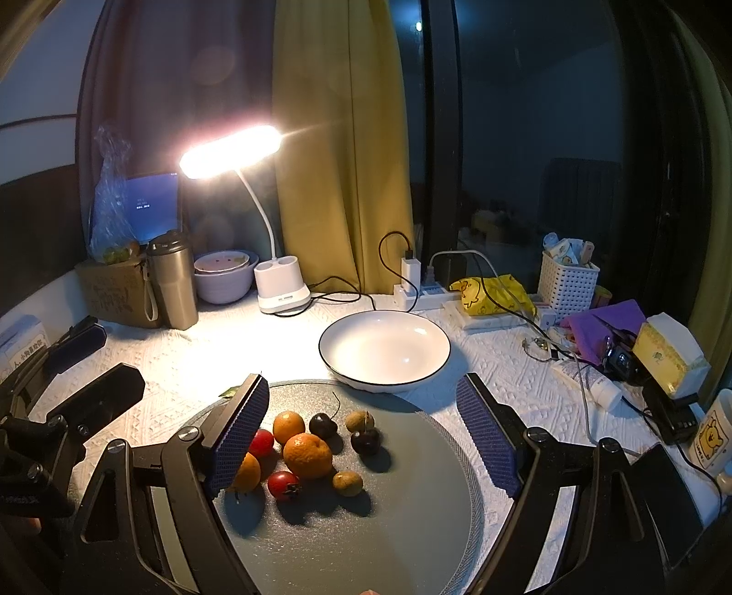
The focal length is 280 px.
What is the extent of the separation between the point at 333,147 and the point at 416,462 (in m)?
0.470

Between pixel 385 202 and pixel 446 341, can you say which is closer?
pixel 446 341

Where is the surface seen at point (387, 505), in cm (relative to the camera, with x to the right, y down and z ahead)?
(2.1, 17.5, 19.3)

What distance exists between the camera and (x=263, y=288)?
53.4 centimetres

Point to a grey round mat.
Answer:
(366, 539)

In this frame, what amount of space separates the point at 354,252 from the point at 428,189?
0.206m

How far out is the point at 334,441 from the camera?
0.258m

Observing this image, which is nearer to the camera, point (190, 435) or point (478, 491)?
point (190, 435)

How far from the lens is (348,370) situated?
361 mm

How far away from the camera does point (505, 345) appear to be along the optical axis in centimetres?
40.0

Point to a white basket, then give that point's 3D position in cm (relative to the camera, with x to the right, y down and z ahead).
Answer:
(567, 284), at (36.6, -2.6, 40.7)

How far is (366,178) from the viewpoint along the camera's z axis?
475 mm

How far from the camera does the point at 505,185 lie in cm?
54.5

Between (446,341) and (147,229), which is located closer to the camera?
(446,341)

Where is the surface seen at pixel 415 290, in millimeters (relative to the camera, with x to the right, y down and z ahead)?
(99, -16, 529)

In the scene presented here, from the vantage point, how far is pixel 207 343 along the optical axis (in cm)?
40.6

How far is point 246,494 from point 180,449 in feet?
0.639

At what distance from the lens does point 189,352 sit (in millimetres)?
384

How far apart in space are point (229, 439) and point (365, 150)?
19.06 inches

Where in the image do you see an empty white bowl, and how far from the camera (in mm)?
(384, 347), 406 mm
